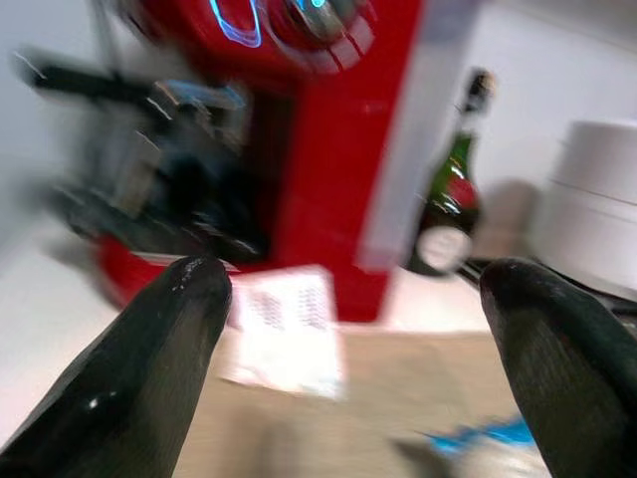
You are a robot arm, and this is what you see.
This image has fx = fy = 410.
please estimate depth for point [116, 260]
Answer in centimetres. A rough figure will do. It's about 29 centimetres away.
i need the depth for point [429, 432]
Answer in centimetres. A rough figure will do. Estimated at 24 centimetres.
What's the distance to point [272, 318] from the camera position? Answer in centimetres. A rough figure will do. Point [272, 318] sits about 30 centimetres away.
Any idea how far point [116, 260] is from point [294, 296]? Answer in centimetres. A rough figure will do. Around 13 centimetres, point to point.
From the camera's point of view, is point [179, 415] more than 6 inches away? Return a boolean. False
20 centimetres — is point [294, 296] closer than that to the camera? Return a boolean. False
